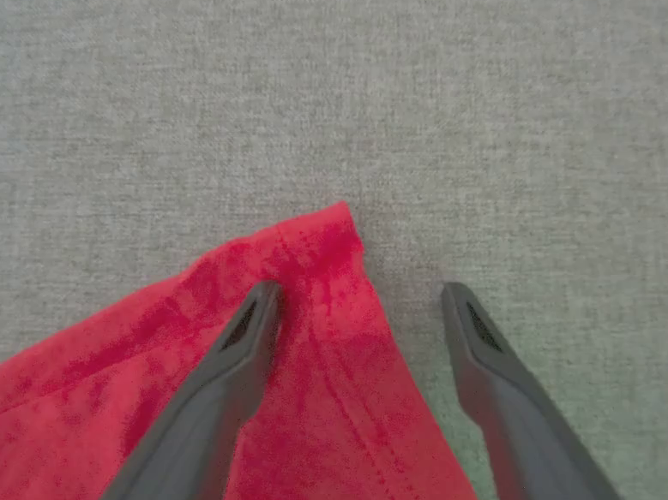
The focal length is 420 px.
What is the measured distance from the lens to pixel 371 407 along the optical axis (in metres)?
0.10

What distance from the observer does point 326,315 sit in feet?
0.34

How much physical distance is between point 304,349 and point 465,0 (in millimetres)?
107

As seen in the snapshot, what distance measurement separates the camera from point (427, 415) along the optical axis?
4.00 inches

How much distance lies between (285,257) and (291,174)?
2.3 centimetres

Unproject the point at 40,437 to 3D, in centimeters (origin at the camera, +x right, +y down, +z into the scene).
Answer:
(-7.0, 4.5, 10.5)

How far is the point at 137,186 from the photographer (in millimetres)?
115

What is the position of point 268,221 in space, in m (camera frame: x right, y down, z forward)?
(-0.017, -0.008, 0.111)

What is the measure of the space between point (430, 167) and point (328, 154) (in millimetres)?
27

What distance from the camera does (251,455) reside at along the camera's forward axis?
0.332ft

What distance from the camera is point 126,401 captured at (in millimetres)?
103

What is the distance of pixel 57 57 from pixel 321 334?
0.11 metres

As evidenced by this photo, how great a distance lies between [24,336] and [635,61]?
0.18m

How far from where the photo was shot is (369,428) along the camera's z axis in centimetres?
10.1

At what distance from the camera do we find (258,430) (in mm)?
102

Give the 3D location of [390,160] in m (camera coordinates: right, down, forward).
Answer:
(0.015, -0.024, 0.111)

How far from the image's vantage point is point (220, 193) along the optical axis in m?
0.11

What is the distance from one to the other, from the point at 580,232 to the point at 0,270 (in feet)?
0.50
